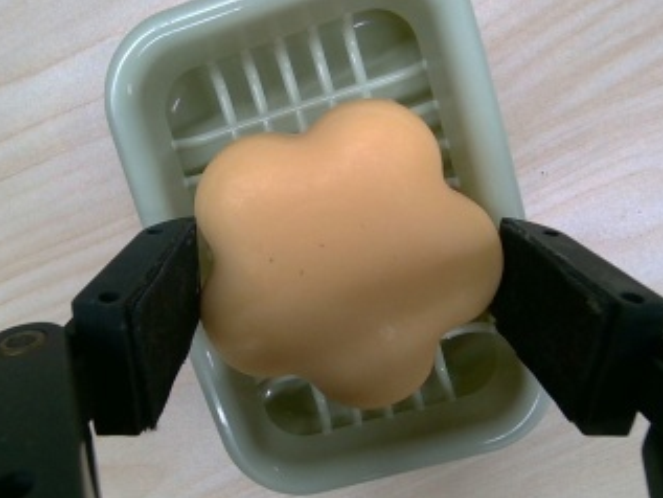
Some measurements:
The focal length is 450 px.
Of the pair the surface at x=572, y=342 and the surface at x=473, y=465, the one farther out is the surface at x=473, y=465.
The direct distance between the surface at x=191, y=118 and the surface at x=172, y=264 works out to 6.1 cm.
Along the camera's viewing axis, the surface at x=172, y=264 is 8.0 cm out.
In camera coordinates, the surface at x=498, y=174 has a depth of 11.5 cm.
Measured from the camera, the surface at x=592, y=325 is 7.3 cm away.
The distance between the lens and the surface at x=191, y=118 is 12.6 cm.
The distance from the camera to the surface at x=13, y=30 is 13.0 cm.
